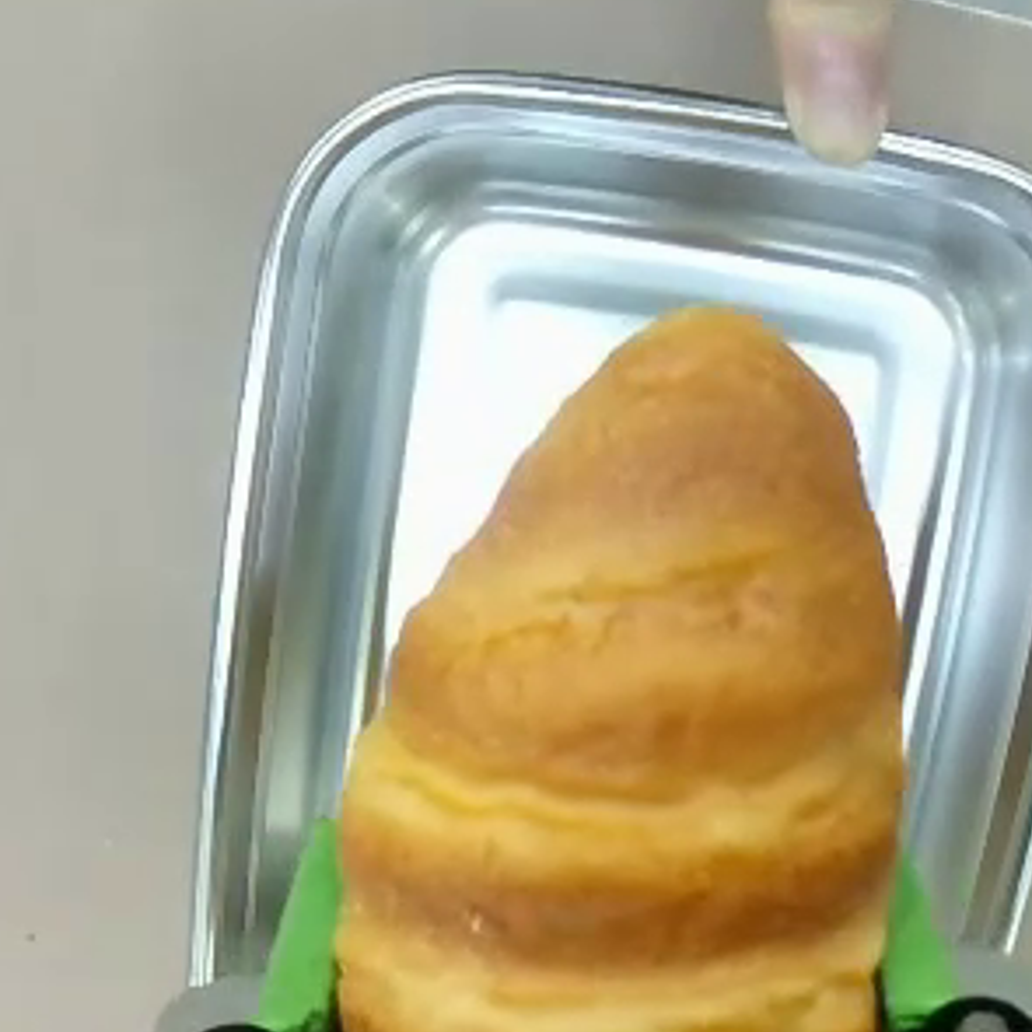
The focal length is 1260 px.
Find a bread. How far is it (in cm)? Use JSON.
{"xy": [627, 774], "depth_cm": 10.4}
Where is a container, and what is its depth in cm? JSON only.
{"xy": [481, 232], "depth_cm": 22.4}
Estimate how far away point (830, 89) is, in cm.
16.1
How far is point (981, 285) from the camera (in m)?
0.20
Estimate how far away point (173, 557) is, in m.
0.24
